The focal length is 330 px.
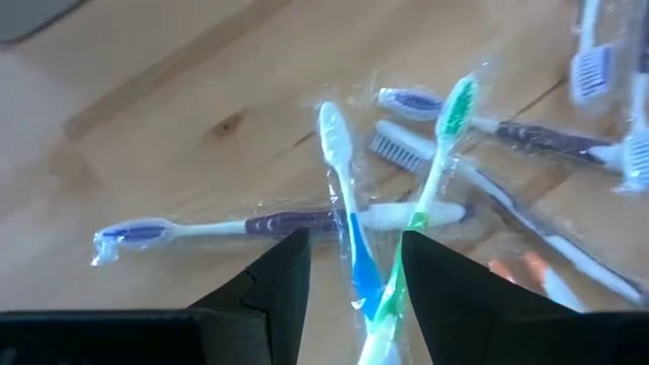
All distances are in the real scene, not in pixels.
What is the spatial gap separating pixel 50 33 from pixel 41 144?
5.7 centimetres

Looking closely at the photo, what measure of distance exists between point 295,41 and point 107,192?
0.419ft

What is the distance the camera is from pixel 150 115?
0.564 feet

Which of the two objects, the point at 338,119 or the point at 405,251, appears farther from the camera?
the point at 338,119

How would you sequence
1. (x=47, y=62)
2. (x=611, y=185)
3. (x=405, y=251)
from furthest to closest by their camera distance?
(x=611, y=185) → (x=47, y=62) → (x=405, y=251)

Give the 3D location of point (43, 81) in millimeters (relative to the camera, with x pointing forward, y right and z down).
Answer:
(167, -147, -54)

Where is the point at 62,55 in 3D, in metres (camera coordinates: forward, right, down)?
(0.168, -0.137, -0.068)

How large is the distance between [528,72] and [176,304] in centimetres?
23.7

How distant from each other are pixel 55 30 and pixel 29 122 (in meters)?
0.049

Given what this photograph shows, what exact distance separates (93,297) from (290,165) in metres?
0.123

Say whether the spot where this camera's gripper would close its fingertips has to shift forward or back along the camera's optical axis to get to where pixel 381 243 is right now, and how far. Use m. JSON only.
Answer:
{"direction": "forward", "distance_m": 0.064}

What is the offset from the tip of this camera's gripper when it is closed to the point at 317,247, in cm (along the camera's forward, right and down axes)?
(6.9, -1.5, 1.4)

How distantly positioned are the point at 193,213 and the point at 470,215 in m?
0.151

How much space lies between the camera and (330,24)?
18.1cm

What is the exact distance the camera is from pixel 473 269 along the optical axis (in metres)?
0.076

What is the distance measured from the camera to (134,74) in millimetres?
171

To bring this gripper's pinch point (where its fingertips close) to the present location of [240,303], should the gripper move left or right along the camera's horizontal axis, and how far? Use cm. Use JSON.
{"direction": "left", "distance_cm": 2.6}

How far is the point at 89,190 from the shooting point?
169mm

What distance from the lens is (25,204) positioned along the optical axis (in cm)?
16.6

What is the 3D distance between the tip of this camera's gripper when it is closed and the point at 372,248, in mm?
67

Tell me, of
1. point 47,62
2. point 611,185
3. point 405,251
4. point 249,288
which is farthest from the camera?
point 611,185

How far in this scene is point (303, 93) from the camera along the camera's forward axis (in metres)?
0.179

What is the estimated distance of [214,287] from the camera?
0.174 meters

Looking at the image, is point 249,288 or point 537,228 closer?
point 249,288

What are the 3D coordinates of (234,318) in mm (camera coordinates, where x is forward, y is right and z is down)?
(44, -12, 18)

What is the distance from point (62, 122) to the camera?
0.551ft
